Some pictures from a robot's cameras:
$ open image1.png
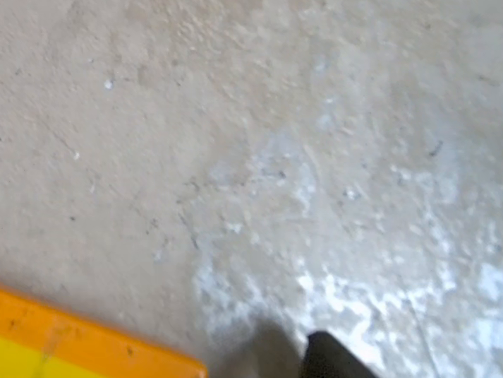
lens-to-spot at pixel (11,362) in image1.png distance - 8.3 cm
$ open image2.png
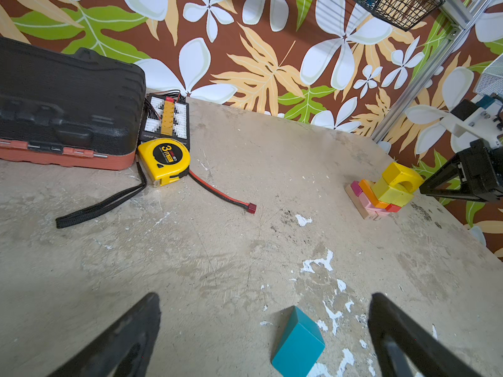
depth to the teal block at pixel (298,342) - 18.4 cm
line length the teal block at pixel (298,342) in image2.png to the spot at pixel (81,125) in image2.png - 28.3 cm
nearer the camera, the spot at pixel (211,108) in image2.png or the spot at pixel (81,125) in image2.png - The spot at pixel (81,125) in image2.png
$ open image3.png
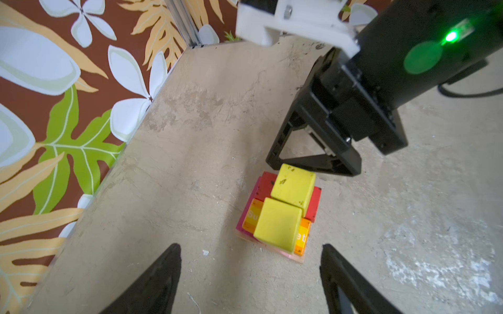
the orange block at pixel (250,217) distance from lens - 17.0 cm
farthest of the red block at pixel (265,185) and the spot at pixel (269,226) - The red block at pixel (265,185)
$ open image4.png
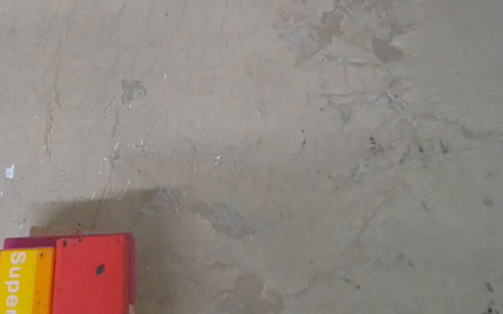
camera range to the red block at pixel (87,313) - 14.7 cm
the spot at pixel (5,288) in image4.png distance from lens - 14.6 cm
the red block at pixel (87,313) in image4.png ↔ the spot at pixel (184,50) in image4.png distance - 16.5 cm
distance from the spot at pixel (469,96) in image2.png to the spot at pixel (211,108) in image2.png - 75.5 cm
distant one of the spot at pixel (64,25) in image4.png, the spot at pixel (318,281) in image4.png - The spot at pixel (64,25) in image4.png
